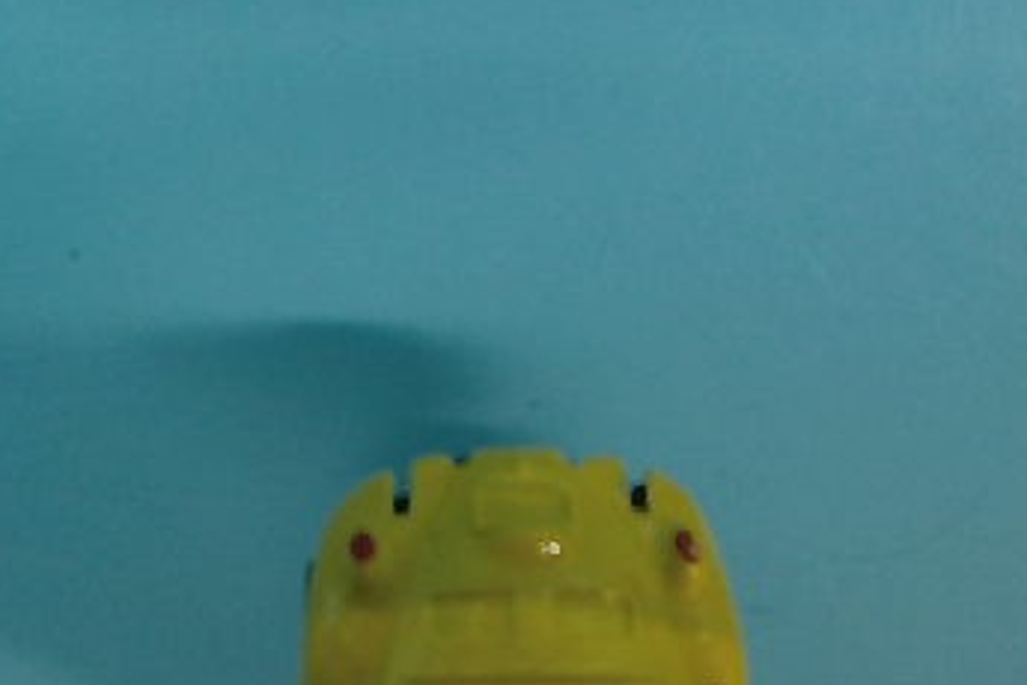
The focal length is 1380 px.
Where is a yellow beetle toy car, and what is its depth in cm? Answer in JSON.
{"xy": [522, 671], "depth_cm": 11.8}
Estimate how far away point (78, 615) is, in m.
0.189
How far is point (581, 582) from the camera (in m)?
0.126
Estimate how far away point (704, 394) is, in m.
0.175
